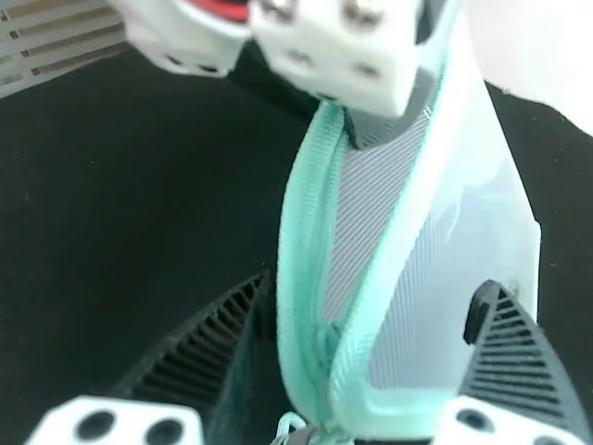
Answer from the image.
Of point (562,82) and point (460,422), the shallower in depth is point (460,422).
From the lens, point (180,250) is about 34.4 cm away.
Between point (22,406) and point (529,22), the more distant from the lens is point (529,22).
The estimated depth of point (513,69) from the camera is 40.1 cm.
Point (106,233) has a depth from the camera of 35.4 cm.
